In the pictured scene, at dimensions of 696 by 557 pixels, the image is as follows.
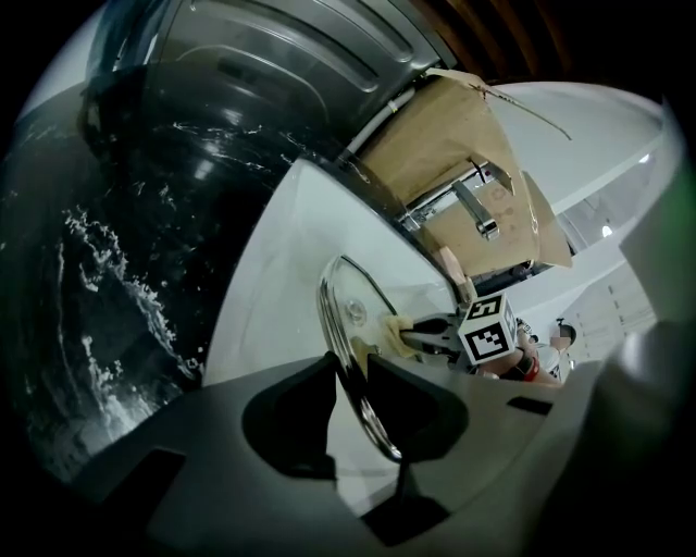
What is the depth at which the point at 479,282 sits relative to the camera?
1.207 metres

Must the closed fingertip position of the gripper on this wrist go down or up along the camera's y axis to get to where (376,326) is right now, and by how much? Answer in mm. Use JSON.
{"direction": "down", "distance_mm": 55}

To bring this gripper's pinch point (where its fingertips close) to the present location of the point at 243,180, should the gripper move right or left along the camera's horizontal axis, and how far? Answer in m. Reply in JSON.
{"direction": "left", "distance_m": 0.072}

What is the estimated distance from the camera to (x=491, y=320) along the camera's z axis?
0.172 meters

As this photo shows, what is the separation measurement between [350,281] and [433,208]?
21.2 centimetres

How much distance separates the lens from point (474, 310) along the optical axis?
0.705ft

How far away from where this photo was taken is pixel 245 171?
8.3cm

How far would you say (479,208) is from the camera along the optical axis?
0.597 ft

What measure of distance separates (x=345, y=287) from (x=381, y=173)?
0.845 ft

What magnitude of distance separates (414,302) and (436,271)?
102mm

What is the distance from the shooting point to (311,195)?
206mm

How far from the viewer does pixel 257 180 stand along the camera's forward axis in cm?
8.7

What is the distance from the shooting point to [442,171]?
0.253 m

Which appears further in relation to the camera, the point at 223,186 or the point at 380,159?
the point at 380,159

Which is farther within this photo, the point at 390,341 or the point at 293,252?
the point at 390,341

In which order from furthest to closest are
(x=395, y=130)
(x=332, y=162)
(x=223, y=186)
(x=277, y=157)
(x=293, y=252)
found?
(x=395, y=130)
(x=293, y=252)
(x=332, y=162)
(x=277, y=157)
(x=223, y=186)

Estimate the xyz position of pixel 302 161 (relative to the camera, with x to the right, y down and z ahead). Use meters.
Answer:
(-0.055, -0.134, 0.165)

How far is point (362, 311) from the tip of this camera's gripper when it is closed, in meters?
0.225

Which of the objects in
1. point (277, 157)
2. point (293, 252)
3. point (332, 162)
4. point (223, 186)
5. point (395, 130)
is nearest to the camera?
point (223, 186)

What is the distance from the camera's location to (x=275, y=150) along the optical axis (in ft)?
0.361

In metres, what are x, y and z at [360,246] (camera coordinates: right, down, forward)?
(0.019, -0.053, 0.285)

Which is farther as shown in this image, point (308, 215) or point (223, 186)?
point (308, 215)

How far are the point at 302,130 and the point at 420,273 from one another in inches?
13.42

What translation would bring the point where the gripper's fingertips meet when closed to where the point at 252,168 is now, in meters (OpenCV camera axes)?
(-0.072, -0.125, -0.022)

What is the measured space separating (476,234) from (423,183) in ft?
0.707

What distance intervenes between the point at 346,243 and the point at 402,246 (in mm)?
105

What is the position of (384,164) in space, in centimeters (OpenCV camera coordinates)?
(7.5, -24.2, 31.2)
